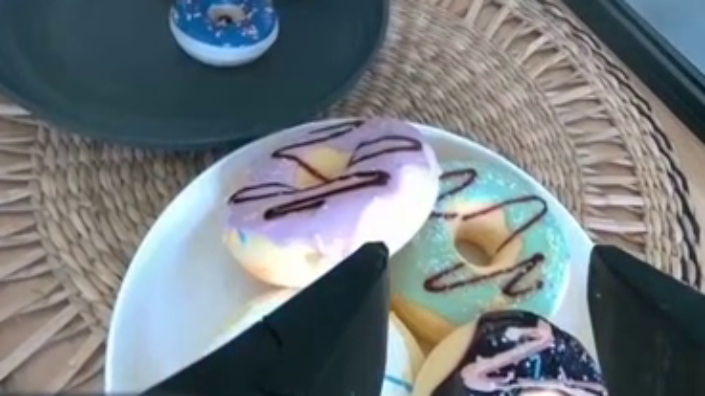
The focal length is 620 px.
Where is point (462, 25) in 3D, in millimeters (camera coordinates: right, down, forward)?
(66, -102, 362)

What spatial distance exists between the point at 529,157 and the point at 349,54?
0.10 meters

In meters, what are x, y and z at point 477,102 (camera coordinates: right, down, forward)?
(0.068, -0.052, 0.330)

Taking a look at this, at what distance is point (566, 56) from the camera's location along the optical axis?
361 mm

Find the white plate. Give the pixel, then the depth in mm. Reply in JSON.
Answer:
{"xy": [146, 312], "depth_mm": 224}

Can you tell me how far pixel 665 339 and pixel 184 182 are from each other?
234 mm

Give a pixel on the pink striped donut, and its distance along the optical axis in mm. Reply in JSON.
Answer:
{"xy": [334, 190], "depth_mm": 213}

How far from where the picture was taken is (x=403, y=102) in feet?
1.05

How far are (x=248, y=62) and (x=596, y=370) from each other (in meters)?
0.21

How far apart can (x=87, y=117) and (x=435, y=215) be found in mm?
145

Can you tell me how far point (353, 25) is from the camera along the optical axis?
318 millimetres

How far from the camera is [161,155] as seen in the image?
0.941ft

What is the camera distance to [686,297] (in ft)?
0.26

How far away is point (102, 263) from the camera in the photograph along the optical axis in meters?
0.26

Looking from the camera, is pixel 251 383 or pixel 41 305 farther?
pixel 41 305

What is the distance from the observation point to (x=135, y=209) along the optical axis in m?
0.27

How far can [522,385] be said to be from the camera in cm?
18.9

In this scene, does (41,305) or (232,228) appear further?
(41,305)

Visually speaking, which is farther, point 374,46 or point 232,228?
point 374,46
